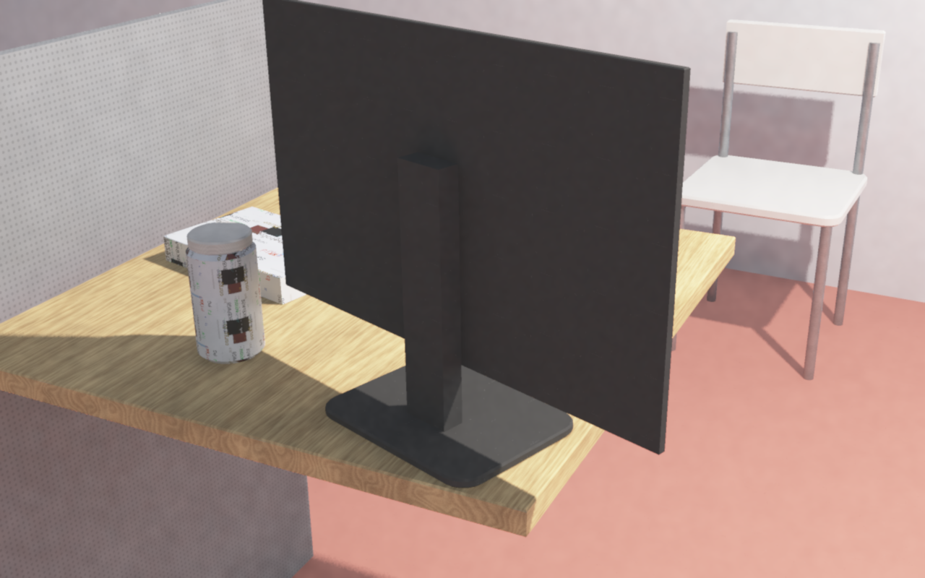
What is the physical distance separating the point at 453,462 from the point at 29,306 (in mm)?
731

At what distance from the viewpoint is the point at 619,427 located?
96.3 centimetres

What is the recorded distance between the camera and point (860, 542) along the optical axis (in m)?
2.30

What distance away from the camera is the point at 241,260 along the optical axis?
122.3 centimetres

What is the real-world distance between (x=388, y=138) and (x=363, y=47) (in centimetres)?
8.9

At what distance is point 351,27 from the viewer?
3.501 feet

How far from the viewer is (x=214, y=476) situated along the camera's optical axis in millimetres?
1930

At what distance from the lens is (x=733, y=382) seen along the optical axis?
116.01 inches

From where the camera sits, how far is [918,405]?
2821 millimetres

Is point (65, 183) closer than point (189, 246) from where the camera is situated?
No

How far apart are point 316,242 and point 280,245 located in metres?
0.30

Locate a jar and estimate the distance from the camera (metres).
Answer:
(225, 292), 1.227 metres

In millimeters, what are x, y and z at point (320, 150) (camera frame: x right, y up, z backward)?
(-148, 144, -1162)

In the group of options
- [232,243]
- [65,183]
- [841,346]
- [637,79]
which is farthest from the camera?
[841,346]

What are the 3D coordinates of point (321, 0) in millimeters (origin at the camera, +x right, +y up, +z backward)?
(-515, 1052, -4066)

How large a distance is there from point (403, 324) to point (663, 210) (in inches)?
14.57

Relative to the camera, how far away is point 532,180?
95.3 centimetres

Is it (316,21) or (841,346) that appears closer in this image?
(316,21)
